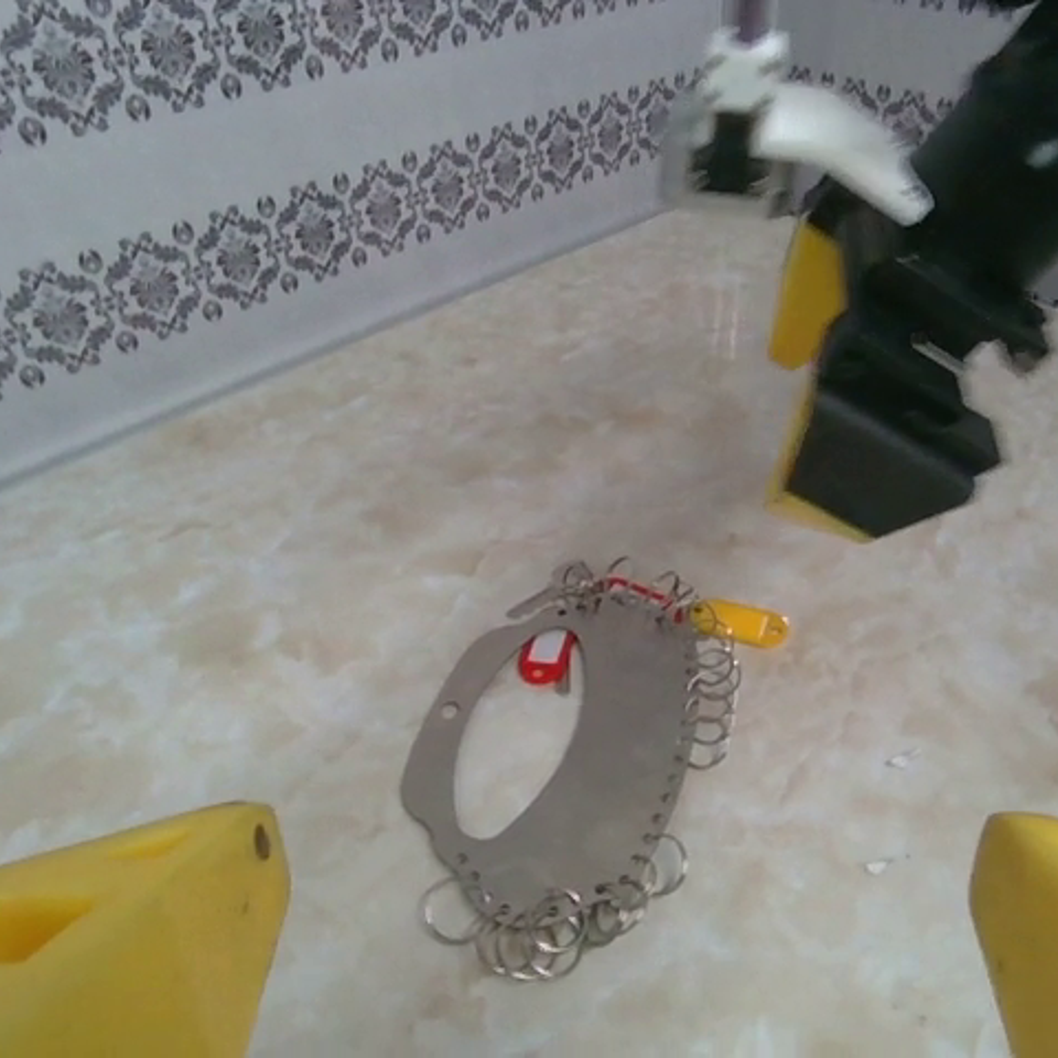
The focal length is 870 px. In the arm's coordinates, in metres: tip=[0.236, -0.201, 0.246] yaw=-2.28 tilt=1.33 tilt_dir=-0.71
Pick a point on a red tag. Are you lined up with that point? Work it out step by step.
Red tag: pixel (545, 655)
Where the gripper would land, going straight down: below the picture
Offset right in the picture ~ -0.040 m
Offset up in the picture ~ 0.232 m
Picture right, in the arm's axes = (cos(yaw), sin(yaw)) = (cos(-2.28), sin(-2.28)) = (-0.651, -0.759)
Picture up, in the arm's axes = (-sin(yaw), cos(yaw)) = (0.759, -0.651)
Move = offset right * picture right + offset up * picture up = -0.040 * (-0.651, -0.759) + 0.232 * (0.759, -0.651) = (0.202, -0.121) m
Target = tip + move = (0.236, -0.201) + (0.202, -0.121) = (0.438, -0.322) m
Distance to move = sqrt(0.202**2 + (-0.121)**2) = 0.235 m
Lined up (within 0.02 m)? 0.235 >= 0.02, so no
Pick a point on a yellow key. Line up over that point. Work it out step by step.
Yellow key: pixel (741, 624)
Where the gripper would land, going straight down: below the picture
Offset right in the picture ~ 0.056 m
Offset up in the picture ~ 0.251 m
Picture right, in the arm's axes = (cos(yaw), sin(yaw)) = (cos(-2.28), sin(-2.28)) = (-0.651, -0.759)
Picture up, in the arm's axes = (-sin(yaw), cos(yaw)) = (0.759, -0.651)
Move = offset right * picture right + offset up * picture up = 0.056 * (-0.651, -0.759) + 0.251 * (0.759, -0.651) = (0.154, -0.206) m
Target = tip + move = (0.236, -0.201) + (0.154, -0.206) = (0.390, -0.407) m
Distance to move = sqrt(0.154**2 + (-0.206)**2) = 0.257 m
Lined up before moving (within 0.02 m)? 0.257 >= 0.02, so no
